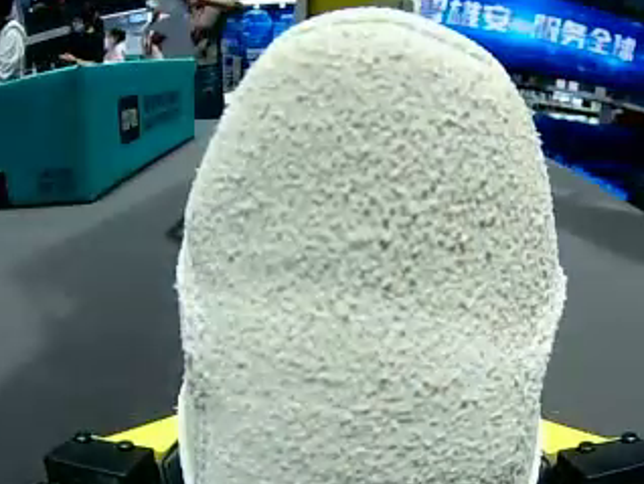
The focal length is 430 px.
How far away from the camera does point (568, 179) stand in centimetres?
50.9

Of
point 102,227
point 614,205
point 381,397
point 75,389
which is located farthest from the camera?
point 614,205

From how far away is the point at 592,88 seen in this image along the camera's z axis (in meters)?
2.25

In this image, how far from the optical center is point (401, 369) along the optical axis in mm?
56

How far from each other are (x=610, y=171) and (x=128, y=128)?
2976 millimetres

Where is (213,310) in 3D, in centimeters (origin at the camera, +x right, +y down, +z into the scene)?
(-1.7, 1.0, 6.4)

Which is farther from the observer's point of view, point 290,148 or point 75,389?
point 75,389

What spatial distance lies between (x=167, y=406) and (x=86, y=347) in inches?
2.60

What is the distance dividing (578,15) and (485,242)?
2793 millimetres

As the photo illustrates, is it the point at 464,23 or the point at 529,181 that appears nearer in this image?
the point at 529,181

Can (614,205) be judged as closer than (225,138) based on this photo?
No

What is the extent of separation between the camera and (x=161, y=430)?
88 millimetres

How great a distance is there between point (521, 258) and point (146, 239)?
0.30m

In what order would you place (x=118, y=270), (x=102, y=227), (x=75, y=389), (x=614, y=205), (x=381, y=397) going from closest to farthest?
(x=381, y=397) → (x=75, y=389) → (x=118, y=270) → (x=102, y=227) → (x=614, y=205)

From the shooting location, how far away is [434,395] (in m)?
0.06

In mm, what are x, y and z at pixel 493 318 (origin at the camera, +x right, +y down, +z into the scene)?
(25, 11, 58)

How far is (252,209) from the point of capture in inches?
2.44

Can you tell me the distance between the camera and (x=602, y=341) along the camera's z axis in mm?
186

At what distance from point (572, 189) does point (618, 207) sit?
0.07 m

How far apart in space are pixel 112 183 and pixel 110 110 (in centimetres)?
8.1

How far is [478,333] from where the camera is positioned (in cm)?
5.8

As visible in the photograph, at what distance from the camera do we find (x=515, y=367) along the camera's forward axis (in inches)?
2.31

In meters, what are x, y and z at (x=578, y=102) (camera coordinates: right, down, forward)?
(1.620, -0.936, 2.310)
